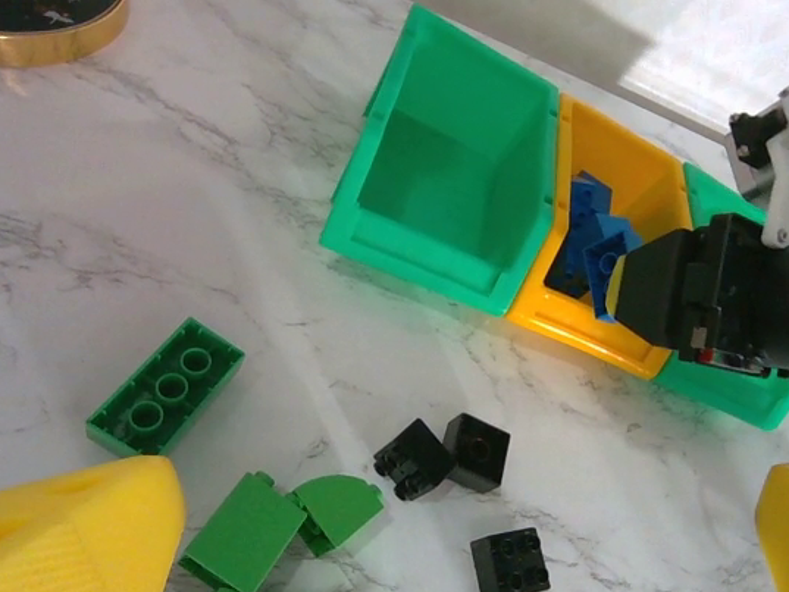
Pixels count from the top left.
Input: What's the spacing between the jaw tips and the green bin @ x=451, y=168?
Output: 0.373 meters.
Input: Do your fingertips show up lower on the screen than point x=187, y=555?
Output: No.
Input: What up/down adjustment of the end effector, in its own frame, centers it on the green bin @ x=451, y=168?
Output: Down by 0.049 meters.
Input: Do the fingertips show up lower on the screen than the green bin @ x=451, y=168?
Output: Yes.
